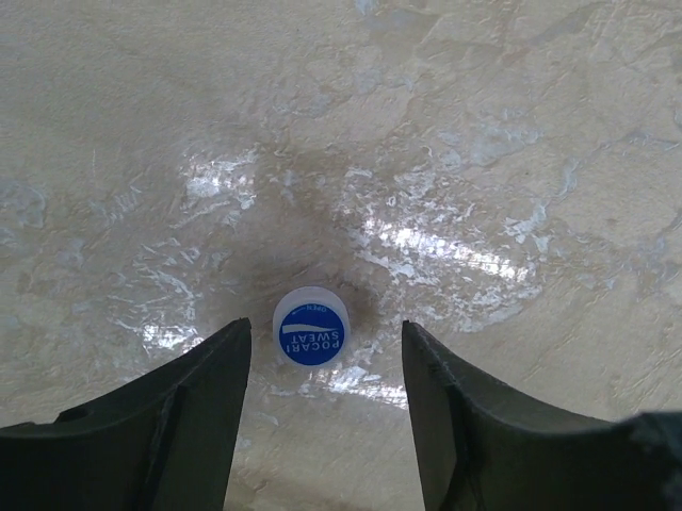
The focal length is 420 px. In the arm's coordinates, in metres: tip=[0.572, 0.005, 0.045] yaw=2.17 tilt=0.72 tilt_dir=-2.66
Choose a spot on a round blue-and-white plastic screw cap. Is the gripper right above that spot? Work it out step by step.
Round blue-and-white plastic screw cap: pixel (311, 325)
Spot straight below the gripper: (323, 321)
Offset right in the picture: about -0.005 m
Offset up in the picture: about -0.002 m
Picture right, in the arm's axes = (cos(yaw), sin(yaw)) = (cos(2.17), sin(2.17)) = (-0.564, 0.826)
Picture up, in the arm's axes = (-sin(yaw), cos(yaw)) = (-0.826, -0.564)
Move = offset right * picture right + offset up * picture up = -0.005 * (-0.564, 0.826) + (-0.002) * (-0.826, -0.564) = (0.004, -0.003) m
Target = tip + move = (0.572, 0.005) + (0.004, -0.003) = (0.576, 0.002) m
Distance to move = sqrt(0.004^2 + (-0.003)^2) = 0.005 m
Lined up (within 0.02 m)? 0.005 < 0.02, so yes
